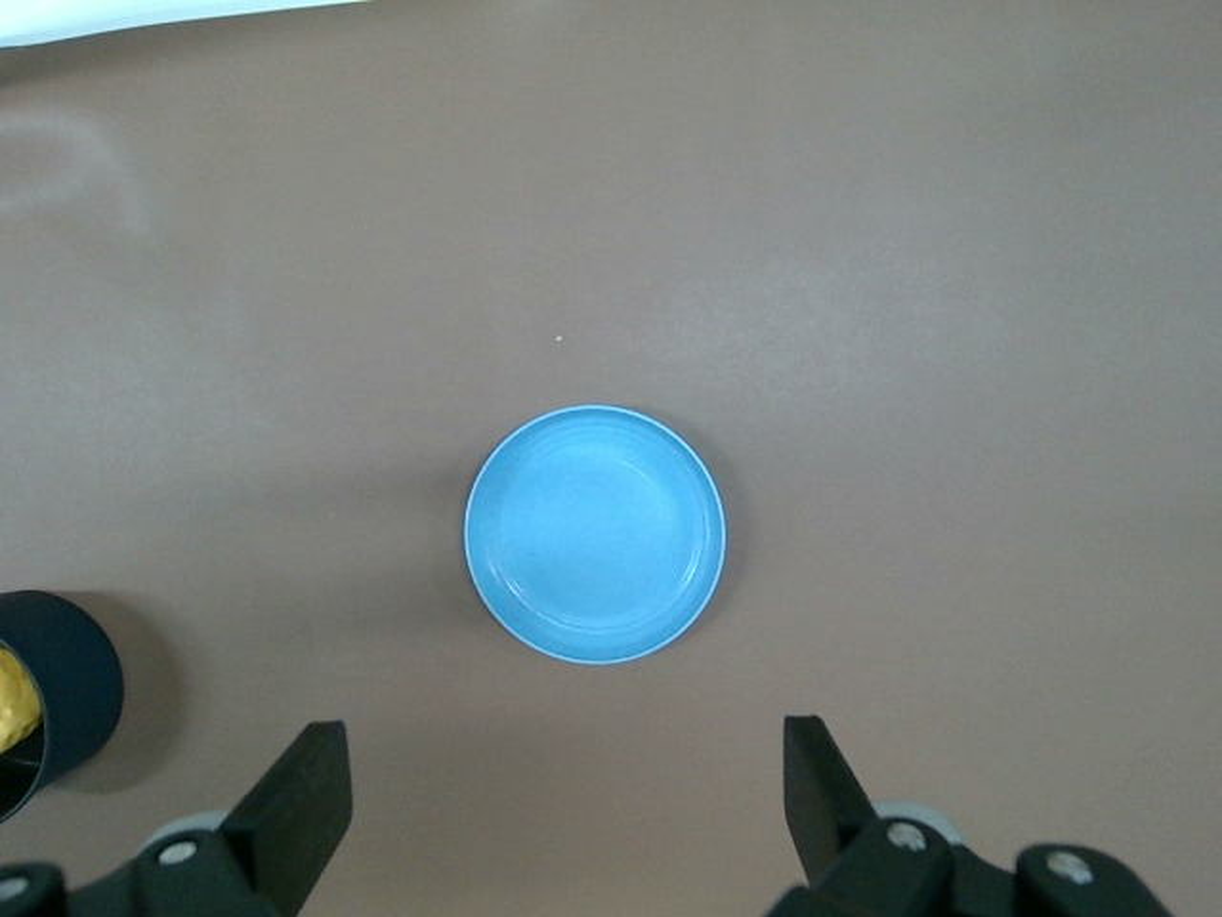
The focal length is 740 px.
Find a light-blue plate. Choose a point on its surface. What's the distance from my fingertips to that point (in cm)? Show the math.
Where the fingertips would meet: at (566, 730), depth ≈ 16.4 cm
Light-blue plate: at (596, 520), depth ≈ 57.4 cm
Ahead = object depth − fingertip depth = 57.4 − 16.4 = 41.0 cm
Right of the fingertips ≈ -0.4 cm
Down from the fingertips ≈ -1.4 cm
Total distance = √(ahead² + right² + down²) = √(41.0² + (-0.4)² + (-1.4)²) = 41.0 cm
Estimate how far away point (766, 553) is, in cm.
57.6
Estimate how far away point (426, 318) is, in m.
0.579
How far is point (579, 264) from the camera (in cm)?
56.8
